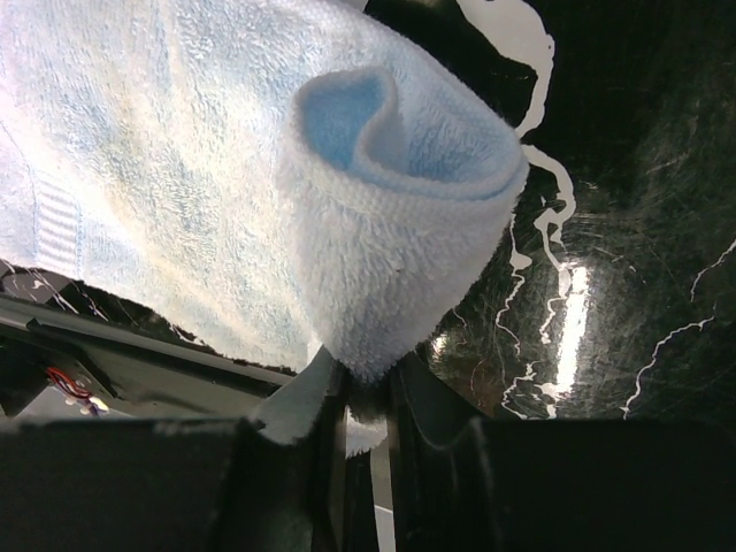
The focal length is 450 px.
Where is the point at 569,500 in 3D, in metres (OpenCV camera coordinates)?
(0.013, 0.015, 0.030)

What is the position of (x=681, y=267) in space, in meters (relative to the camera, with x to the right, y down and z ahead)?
(0.089, -0.004, 0.129)

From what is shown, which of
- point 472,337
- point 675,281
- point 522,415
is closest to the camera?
point 675,281

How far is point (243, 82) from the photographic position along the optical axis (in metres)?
0.131

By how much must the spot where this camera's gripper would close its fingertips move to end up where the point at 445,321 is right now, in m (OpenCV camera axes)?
(0.032, -0.003, 0.036)

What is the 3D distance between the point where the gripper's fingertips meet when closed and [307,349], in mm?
55

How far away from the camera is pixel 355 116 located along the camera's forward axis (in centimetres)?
10.4

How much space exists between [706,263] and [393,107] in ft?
0.322

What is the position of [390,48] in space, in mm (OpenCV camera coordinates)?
(4, -57, 110)

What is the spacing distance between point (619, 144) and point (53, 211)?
228 mm

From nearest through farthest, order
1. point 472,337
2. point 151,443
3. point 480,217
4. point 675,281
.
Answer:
point 151,443 < point 480,217 < point 675,281 < point 472,337

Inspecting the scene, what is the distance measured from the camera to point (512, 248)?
0.148 m

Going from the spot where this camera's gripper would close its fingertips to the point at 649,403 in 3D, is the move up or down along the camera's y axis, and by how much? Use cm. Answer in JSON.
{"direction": "down", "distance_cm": 2.8}

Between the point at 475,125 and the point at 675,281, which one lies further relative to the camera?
the point at 675,281

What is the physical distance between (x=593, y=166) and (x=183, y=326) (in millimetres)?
198

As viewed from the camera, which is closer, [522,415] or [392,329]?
[392,329]

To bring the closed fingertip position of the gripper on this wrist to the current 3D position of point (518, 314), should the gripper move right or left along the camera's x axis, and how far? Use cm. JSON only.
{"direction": "right", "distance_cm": 5.5}

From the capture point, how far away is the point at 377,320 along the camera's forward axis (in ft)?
0.358

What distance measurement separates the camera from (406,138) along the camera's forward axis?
0.109 m

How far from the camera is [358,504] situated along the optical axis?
0.191m

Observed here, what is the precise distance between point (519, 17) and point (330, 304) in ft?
0.263

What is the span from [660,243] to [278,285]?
5.26 inches

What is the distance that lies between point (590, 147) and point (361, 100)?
61mm

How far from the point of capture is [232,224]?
17.3 centimetres

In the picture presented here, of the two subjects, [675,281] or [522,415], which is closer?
[675,281]

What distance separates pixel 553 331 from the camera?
0.165m

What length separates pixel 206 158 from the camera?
6.13 inches
